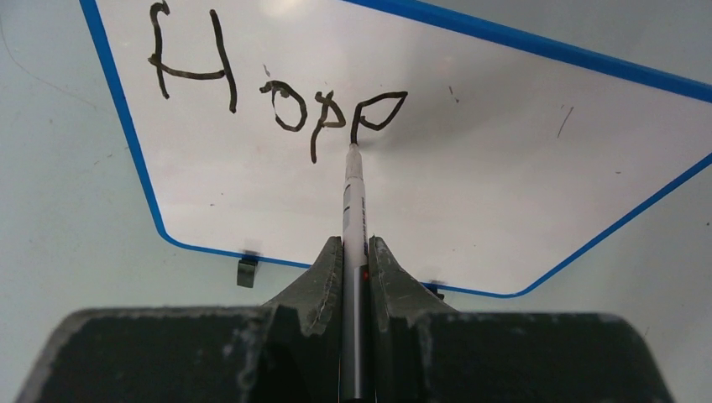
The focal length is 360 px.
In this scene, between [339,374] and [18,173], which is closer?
[339,374]

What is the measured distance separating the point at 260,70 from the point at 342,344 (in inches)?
4.75

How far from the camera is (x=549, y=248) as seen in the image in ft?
0.84

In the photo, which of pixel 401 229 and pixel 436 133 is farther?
pixel 401 229

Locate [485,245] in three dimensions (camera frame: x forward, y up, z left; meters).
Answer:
(0.257, -0.030, -0.090)

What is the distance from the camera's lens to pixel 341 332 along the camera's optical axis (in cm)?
9.7

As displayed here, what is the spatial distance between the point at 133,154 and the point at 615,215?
0.948ft

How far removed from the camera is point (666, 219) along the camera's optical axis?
13.97 inches

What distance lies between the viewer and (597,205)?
0.22 metres

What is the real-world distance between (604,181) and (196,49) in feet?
0.72

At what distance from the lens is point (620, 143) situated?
179 millimetres

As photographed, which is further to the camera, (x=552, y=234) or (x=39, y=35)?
(x=39, y=35)

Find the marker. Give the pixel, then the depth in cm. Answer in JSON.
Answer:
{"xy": [353, 201], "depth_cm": 16.1}

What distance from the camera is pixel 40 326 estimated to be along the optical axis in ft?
0.94

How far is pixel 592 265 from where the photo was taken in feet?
1.14

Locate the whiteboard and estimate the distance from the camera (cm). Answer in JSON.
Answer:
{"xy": [470, 192], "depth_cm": 21.4}

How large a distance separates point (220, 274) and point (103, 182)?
118 millimetres

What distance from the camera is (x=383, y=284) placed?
95 mm

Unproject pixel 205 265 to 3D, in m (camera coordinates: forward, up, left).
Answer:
(0.301, -0.052, 0.128)
